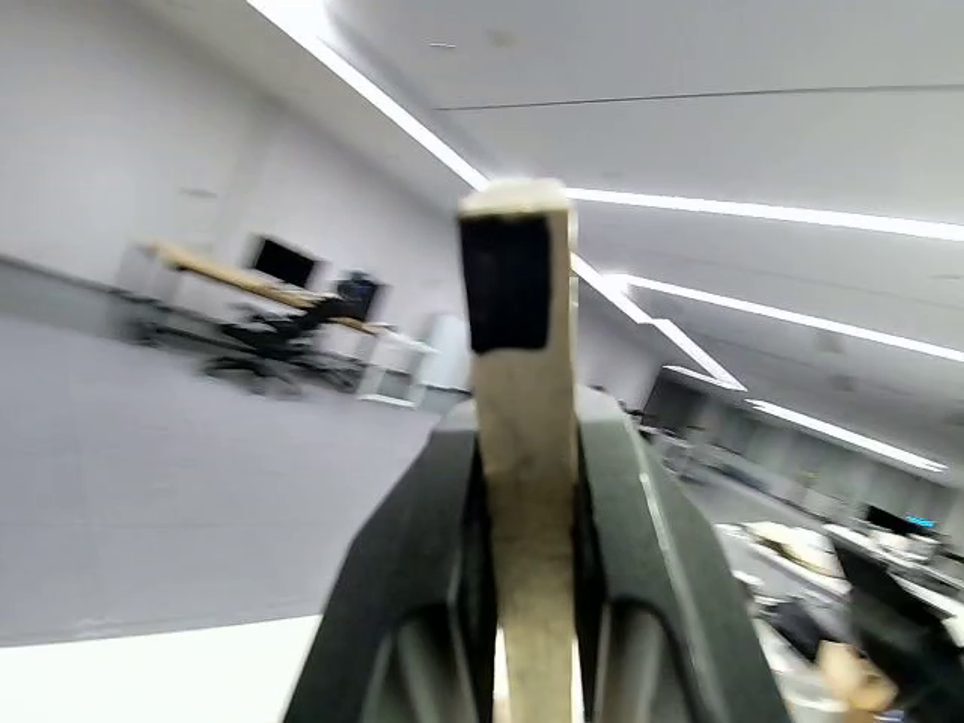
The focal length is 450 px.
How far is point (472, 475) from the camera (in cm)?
6.8
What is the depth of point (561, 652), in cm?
8.3
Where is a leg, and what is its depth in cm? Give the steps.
Pixel: (520, 499)
Edges: (479, 452), (576, 450)
Size in pixels = √((576 − 479)² + (452 − 450)²) = 97 px
True size ≈ 1.4 cm
Depth = focal length × true size ÷ size in pixels = 450 × 1.4 ÷ 97 = 6.5 cm
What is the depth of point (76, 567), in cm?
121.7
